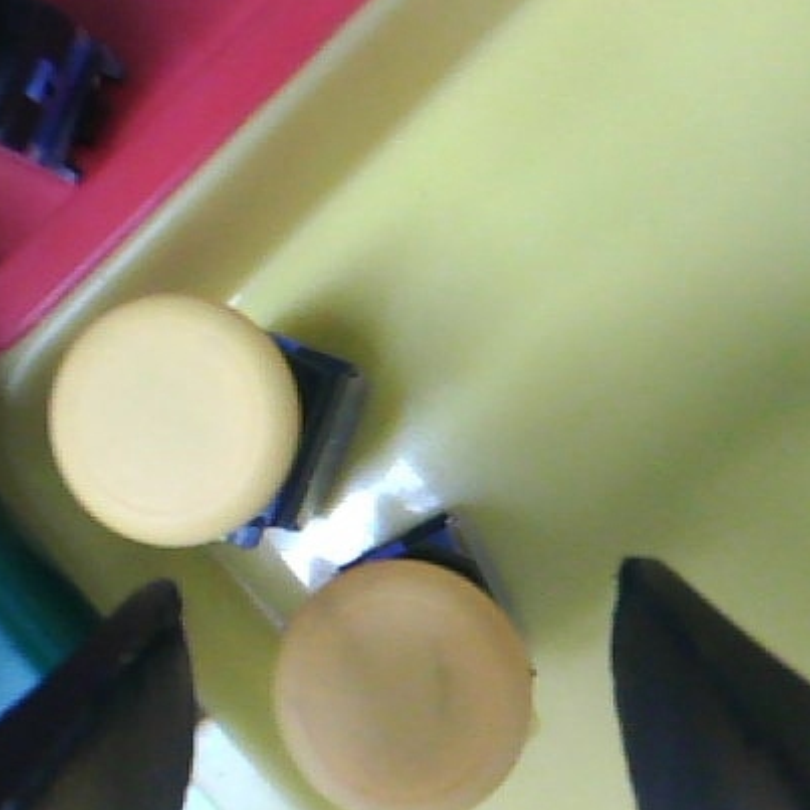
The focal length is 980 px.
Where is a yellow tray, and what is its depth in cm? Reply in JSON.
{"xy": [718, 260], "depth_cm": 20.8}
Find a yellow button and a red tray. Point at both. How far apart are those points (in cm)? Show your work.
Yellow button: pixel (405, 688), depth: about 13.7 cm
Red tray: pixel (226, 59), depth: about 19.3 cm
Difference across the image: about 11.1 cm
Depth difference = 19.3 - 13.7 = 5.6 cm
Total distance = sqrt(difference across the image^2 + depth difference^2) = sqrt(11.1^2 + 5.6^2) = 12.4 cm
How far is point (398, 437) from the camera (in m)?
0.21
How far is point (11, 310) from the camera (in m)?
0.19
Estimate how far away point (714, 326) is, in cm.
20.7
